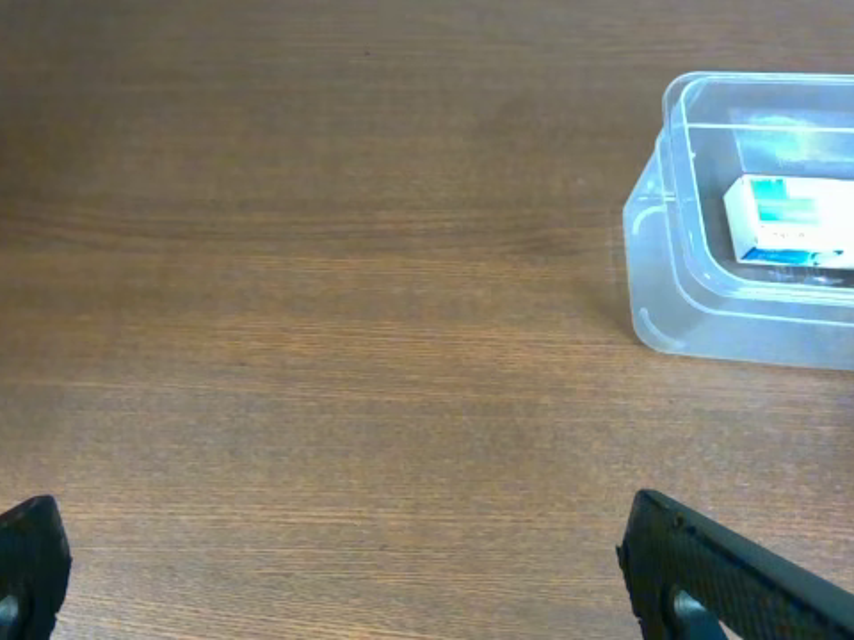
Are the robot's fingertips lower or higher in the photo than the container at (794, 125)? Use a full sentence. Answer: In the photo, the robot's fingertips appear lower than the container at (794, 125).
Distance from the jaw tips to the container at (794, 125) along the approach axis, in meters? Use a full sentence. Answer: The forward distance from the fingertips along the approach axis to the container at (794, 125) is 0.277 m.
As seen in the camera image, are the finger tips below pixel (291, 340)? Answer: Yes.
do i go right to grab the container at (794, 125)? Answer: Yes
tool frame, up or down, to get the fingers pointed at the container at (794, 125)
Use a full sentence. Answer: For pointing at the container at (794, 125), the required vertical shift in the end effector's frame is up.
